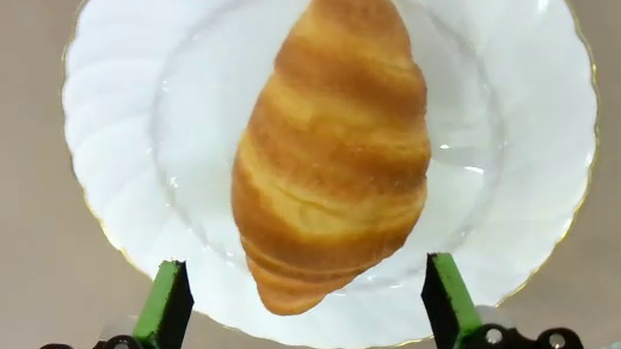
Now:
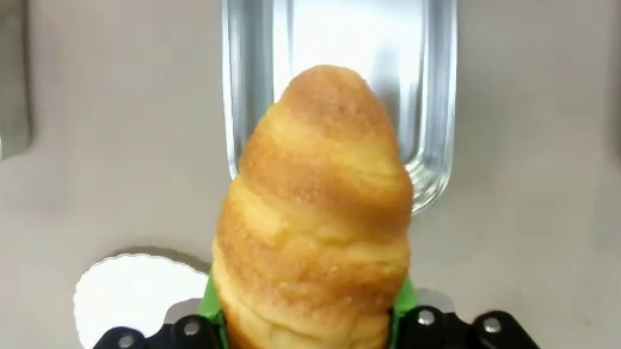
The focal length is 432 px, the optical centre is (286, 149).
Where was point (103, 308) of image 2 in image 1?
[125, 128]
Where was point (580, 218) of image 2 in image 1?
out of view
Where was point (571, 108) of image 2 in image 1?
out of view
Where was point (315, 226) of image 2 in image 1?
moved
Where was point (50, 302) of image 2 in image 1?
[36, 188]
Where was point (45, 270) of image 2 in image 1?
[6, 120]
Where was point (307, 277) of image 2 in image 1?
moved
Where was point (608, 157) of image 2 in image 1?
out of view
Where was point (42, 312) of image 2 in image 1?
[32, 218]
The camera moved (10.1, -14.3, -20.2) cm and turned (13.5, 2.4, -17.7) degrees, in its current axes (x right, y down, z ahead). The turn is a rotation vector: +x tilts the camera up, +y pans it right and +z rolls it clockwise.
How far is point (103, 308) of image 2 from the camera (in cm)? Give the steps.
In image 1: (125, 128)
Lens distortion: too large to triangulate
Depth by eye ~ 37.1 cm
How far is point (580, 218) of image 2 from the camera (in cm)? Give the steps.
In image 1: out of view, so can't triangulate
Depth by eye ~ 26.0 cm
